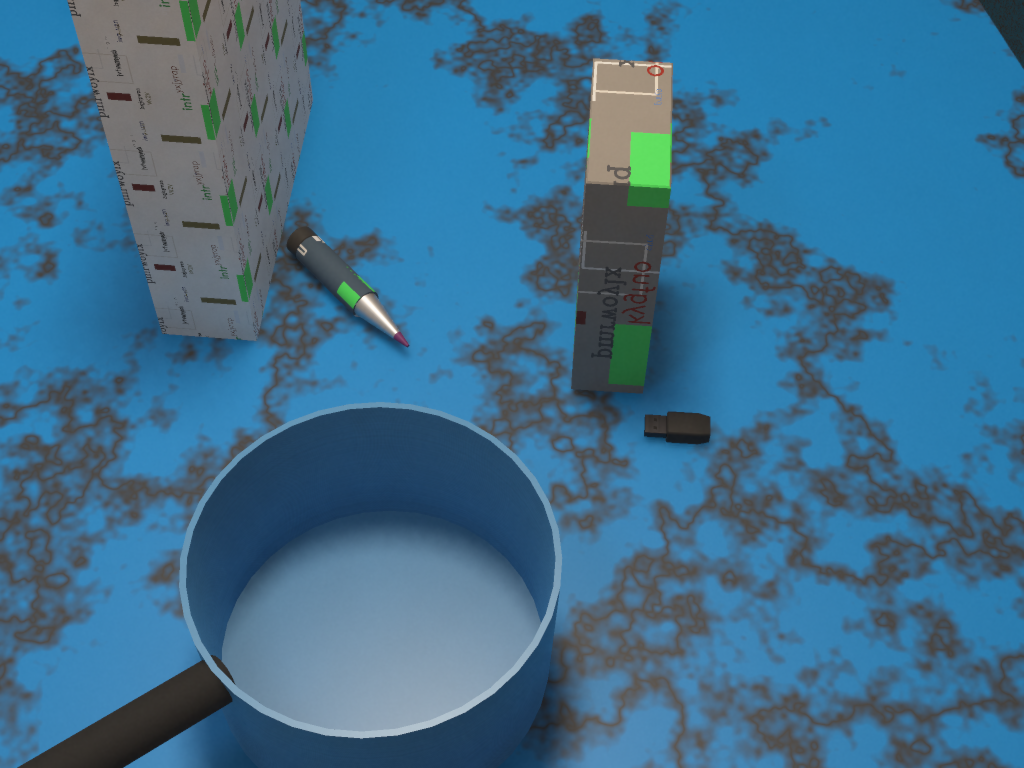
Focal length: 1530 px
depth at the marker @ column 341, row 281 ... 87.4 centimetres
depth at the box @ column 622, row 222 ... 73.8 centimetres
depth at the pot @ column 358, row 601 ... 76.9 centimetres
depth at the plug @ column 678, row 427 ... 82.6 centimetres
